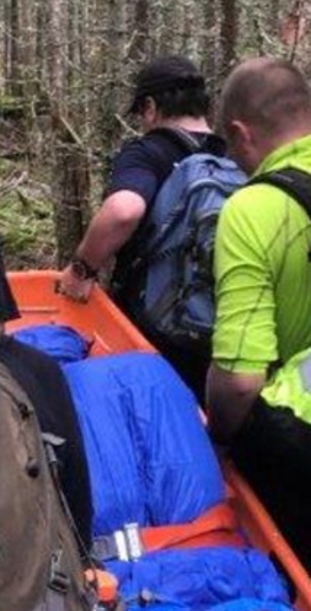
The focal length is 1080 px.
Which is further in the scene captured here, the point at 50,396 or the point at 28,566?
the point at 50,396

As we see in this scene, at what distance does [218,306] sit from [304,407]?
0.63 metres

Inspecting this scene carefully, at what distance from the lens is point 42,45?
2421 centimetres

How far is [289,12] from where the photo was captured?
1714 centimetres

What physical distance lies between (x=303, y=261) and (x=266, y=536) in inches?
36.9

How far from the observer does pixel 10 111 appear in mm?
18361

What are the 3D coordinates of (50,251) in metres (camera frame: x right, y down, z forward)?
(-0.93, -0.48, 9.56)

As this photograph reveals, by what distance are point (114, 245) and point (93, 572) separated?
2.78 metres

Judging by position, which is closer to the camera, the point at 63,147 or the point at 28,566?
the point at 28,566

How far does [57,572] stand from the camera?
2044 mm

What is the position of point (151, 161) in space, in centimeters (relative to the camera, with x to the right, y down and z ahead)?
(-2, -67, 497)

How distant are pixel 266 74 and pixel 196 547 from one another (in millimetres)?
1679

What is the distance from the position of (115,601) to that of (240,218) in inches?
67.6

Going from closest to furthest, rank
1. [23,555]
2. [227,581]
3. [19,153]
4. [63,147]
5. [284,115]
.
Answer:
[23,555] → [227,581] → [284,115] → [63,147] → [19,153]

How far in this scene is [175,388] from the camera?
156 inches

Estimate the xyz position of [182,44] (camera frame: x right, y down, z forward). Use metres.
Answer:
(0.59, -5.77, 23.59)

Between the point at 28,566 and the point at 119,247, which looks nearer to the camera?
the point at 28,566

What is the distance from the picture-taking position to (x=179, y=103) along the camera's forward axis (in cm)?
507

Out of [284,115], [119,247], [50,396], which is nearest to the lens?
[50,396]

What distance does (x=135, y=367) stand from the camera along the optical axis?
398cm

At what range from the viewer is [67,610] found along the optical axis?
205 centimetres

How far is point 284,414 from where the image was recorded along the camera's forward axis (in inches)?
134

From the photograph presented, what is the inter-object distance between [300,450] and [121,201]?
1.80m
